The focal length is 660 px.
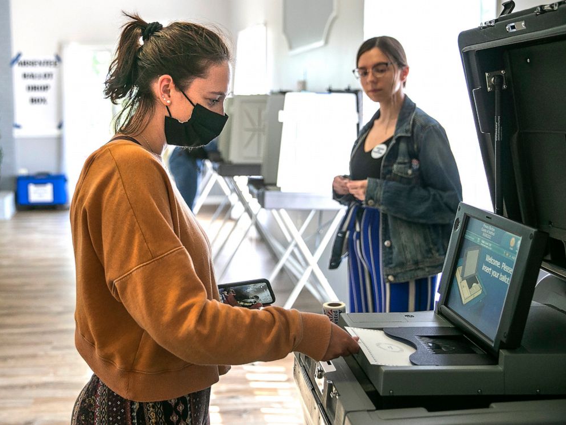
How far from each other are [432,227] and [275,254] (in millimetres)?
3619

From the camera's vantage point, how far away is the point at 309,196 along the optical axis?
3365 millimetres

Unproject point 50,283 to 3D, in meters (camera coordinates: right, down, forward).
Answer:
(-1.79, 0.54, 5.11)

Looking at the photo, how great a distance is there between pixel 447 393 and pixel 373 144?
4.95 ft

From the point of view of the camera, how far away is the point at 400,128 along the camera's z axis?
2211 millimetres

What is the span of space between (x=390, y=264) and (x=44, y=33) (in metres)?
8.06

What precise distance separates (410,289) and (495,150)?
1.09 meters

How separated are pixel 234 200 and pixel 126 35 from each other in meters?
6.62

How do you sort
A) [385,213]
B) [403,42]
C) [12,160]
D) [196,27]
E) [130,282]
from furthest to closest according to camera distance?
[12,160], [403,42], [385,213], [196,27], [130,282]

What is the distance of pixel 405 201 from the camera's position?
84.6 inches

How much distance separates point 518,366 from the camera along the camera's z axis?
94cm

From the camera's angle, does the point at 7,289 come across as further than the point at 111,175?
Yes

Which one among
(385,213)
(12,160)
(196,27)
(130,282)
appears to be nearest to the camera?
(130,282)

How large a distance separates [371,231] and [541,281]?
38.5 inches

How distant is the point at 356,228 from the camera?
7.70 feet

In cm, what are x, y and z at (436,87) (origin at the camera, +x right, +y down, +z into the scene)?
(73, -60, 317)

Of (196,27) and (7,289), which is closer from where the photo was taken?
(196,27)

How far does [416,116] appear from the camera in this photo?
221cm

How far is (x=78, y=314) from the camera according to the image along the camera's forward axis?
1.17 metres

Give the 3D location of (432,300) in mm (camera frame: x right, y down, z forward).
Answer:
(506, 298, 2256)

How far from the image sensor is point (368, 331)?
1.12 meters

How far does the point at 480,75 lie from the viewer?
1163 millimetres
